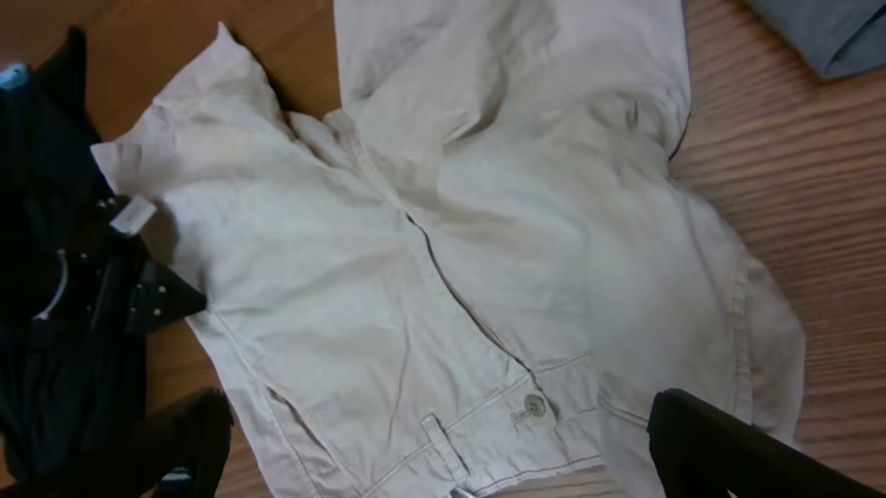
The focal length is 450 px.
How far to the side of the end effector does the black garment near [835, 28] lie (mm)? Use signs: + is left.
-197
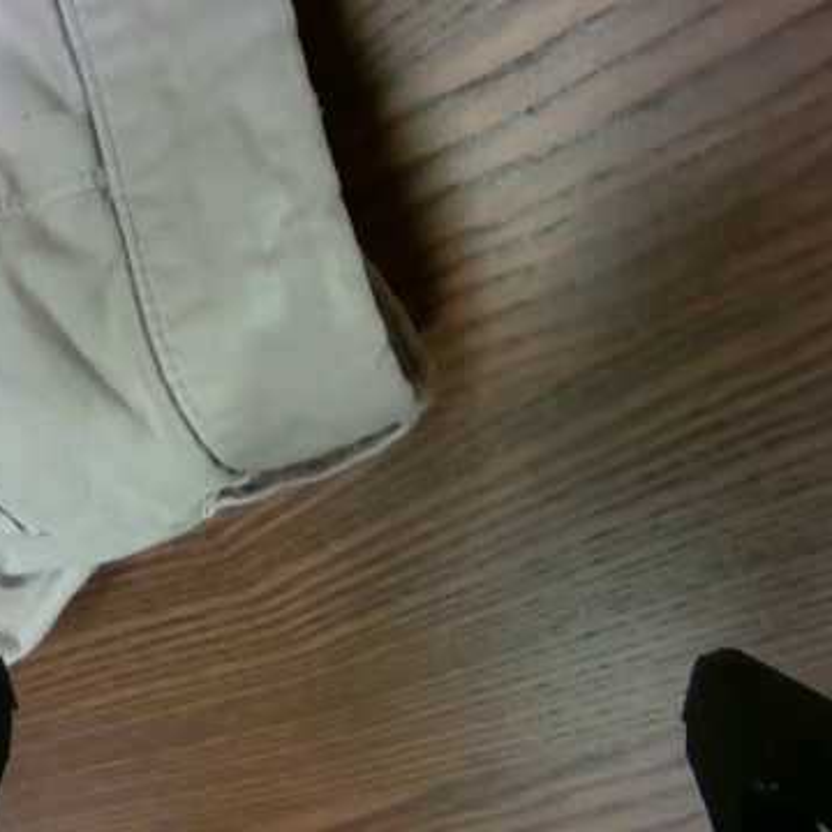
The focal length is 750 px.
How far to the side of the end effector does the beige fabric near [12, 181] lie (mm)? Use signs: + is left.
+78
